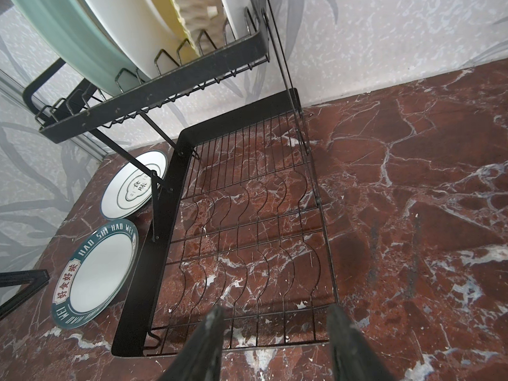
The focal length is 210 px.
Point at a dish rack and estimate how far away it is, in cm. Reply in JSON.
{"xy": [235, 250], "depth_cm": 36.6}
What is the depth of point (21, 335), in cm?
43.6
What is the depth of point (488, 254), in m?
0.250
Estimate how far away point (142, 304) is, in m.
0.347
